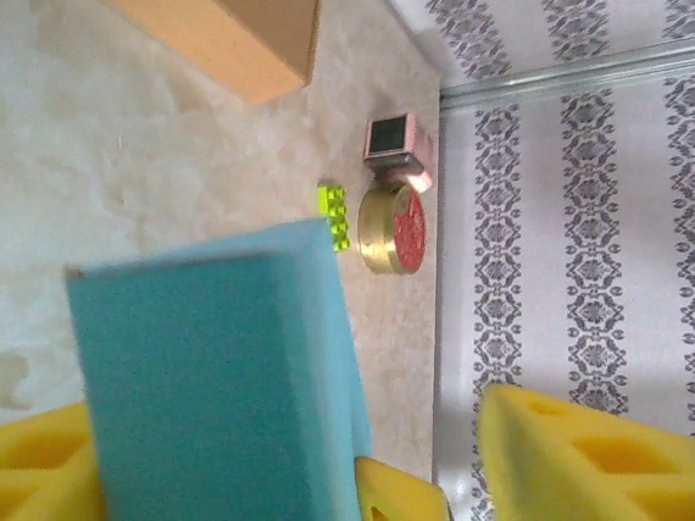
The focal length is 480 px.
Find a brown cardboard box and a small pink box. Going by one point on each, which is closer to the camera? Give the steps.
Brown cardboard box: at (232, 1), depth ≈ 27.6 cm
Small pink box: at (398, 145), depth ≈ 50.0 cm
Depths: 27.6 < 50.0
Answer: brown cardboard box
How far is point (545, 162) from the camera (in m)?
0.74
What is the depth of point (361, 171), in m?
0.52
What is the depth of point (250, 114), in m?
0.36
